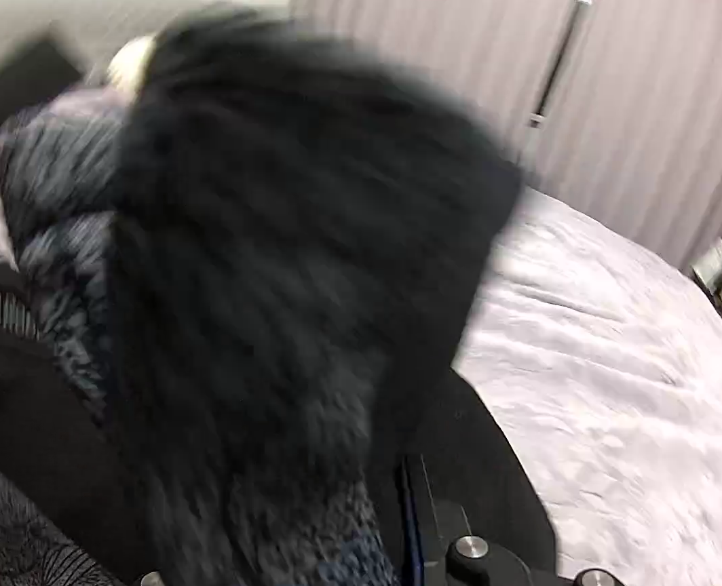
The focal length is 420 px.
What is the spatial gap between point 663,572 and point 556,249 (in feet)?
2.093

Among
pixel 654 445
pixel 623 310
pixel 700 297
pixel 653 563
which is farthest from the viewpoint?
pixel 700 297

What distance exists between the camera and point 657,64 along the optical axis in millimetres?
1265

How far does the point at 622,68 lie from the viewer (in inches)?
53.32

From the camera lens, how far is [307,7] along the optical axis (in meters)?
1.780

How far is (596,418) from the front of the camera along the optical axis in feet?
1.047

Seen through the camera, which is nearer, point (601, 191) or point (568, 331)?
point (568, 331)

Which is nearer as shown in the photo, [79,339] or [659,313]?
[79,339]

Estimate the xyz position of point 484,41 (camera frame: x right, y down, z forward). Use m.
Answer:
(0.526, -1.152, 1.562)

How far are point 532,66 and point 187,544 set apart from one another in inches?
78.20

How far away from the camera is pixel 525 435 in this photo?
277 millimetres

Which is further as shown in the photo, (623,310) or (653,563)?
(623,310)

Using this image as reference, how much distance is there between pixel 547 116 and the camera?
63.23 inches

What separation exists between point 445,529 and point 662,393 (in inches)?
17.48

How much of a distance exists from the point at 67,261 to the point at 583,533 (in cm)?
29.2

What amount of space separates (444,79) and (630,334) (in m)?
1.610

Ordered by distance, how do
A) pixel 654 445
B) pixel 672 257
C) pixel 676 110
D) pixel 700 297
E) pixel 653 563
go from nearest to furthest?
pixel 653 563
pixel 654 445
pixel 700 297
pixel 676 110
pixel 672 257

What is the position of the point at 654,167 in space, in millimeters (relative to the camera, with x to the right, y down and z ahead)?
(1319, -639, 1504)

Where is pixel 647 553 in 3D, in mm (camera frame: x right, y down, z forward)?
(202, 171, 195)

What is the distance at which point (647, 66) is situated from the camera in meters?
1.295

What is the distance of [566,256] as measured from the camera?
0.709m

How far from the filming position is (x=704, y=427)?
342 mm
